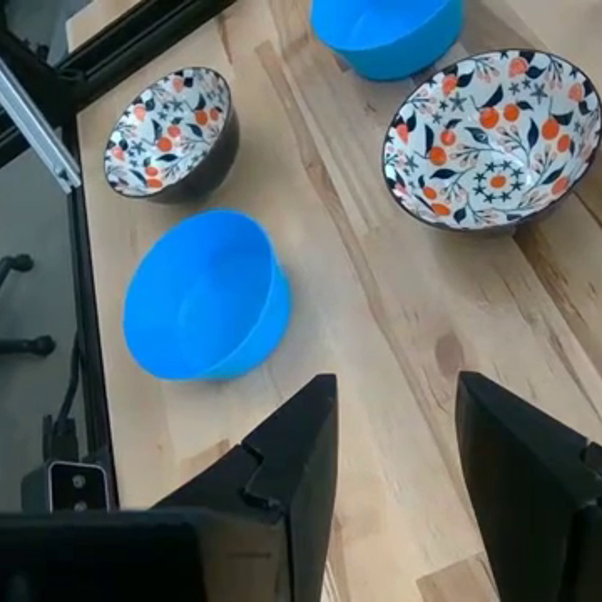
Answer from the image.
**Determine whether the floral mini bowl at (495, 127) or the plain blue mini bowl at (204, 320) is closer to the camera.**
the floral mini bowl

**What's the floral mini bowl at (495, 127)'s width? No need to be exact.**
12cm

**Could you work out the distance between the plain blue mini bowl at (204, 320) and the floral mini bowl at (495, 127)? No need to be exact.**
24cm

